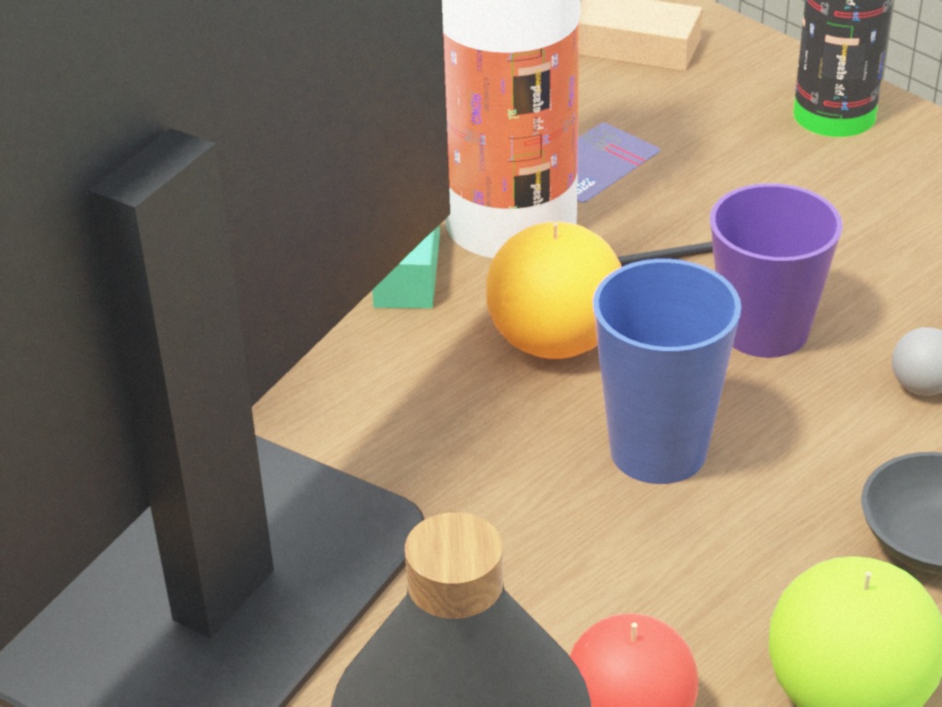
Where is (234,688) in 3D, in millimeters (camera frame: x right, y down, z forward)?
(-118, 166, 902)

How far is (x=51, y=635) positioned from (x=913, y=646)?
0.430m

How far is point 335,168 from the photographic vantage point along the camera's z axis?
3.071ft

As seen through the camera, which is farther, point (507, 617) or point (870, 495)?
point (870, 495)

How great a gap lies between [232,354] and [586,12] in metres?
0.608

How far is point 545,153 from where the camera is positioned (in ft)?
3.731

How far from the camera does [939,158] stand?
125.9 cm

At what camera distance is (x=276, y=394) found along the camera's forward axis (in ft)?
3.564

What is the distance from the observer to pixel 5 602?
81.0 centimetres

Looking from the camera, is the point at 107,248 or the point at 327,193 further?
the point at 327,193

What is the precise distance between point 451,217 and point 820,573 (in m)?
0.419

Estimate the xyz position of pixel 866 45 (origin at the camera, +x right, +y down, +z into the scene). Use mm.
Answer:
(270, -210, 1237)

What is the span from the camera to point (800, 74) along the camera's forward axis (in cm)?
127.6

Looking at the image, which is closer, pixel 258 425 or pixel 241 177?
pixel 241 177

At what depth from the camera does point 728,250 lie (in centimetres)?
105.4

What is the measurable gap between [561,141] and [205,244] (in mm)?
386

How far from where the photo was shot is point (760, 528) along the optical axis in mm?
991
